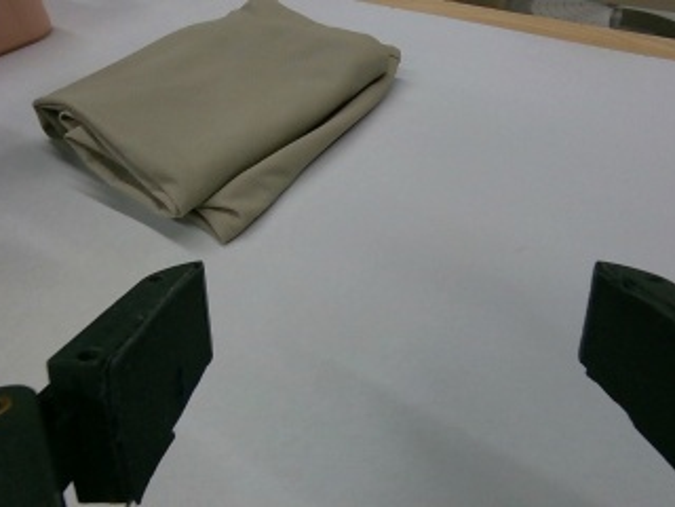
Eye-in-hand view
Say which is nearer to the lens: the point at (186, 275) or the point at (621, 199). the point at (186, 275)
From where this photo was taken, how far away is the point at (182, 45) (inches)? 11.6 inches
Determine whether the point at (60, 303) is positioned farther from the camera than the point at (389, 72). no
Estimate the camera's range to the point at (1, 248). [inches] 8.5 inches
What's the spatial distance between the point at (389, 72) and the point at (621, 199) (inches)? 6.0 inches
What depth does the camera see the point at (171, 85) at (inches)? 10.1 inches
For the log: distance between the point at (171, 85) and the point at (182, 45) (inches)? 2.2 inches
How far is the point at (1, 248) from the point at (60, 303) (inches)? 2.1 inches
